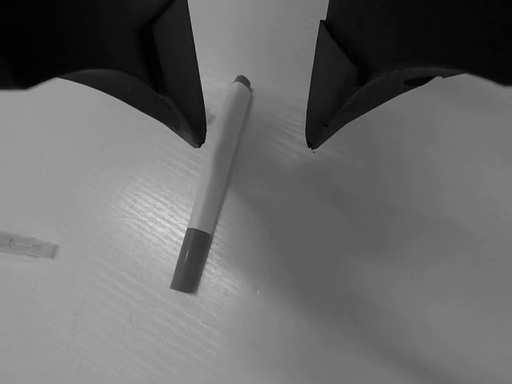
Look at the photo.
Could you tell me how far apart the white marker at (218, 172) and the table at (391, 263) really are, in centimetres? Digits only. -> 9.9
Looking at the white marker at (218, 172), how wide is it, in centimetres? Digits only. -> 1.4
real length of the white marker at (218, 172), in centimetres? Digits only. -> 12.6
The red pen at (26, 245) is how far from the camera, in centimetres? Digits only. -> 16.6
